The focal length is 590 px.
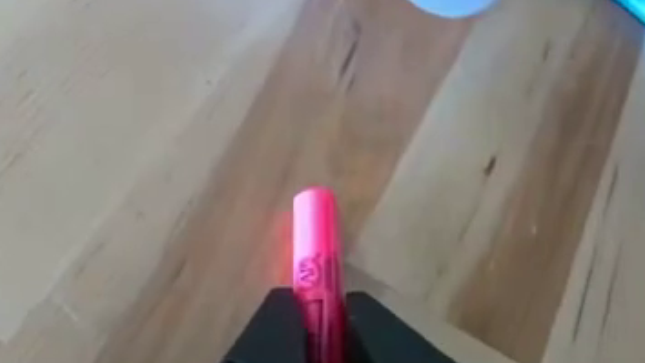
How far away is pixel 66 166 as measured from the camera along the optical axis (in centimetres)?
10.0

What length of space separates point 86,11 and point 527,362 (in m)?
0.104

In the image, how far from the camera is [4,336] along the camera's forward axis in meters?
0.087

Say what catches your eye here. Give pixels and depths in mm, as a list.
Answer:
- red marker (317, 285): 93 mm

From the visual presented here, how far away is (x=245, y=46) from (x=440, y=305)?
6.2cm

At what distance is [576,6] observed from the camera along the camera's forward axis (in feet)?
0.453

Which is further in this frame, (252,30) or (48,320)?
(252,30)

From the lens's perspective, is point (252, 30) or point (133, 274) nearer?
point (133, 274)

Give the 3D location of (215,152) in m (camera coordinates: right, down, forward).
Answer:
(-0.019, -0.005, 0.107)

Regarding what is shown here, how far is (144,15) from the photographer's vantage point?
0.117m

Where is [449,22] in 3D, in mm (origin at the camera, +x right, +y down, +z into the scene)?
(27, -33, 130)

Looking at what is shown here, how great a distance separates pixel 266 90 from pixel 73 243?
46 mm

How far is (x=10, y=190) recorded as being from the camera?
97 millimetres

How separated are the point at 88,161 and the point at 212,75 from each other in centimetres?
2.9

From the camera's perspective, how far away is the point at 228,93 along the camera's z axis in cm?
11.3

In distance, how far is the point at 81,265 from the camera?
3.70 inches

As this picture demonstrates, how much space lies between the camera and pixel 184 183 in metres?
0.103
